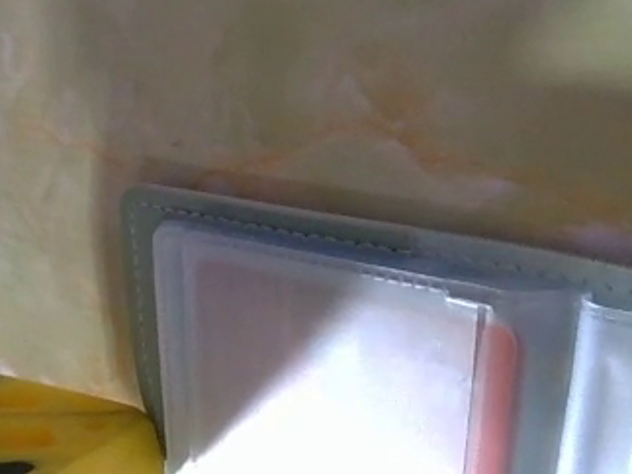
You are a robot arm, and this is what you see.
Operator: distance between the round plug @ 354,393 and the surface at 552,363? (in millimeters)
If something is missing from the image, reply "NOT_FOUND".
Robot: NOT_FOUND
Operator: Locate the red credit card and estimate the distance from the camera (millimeters). If something is missing from the image, reply "NOT_FOUND".
Robot: 492,424, 112 millimetres
Operator: Taking depth into account, what's the distance between the surface at 621,73 and the surface at 613,347? (in millimeters)
Robot: 35
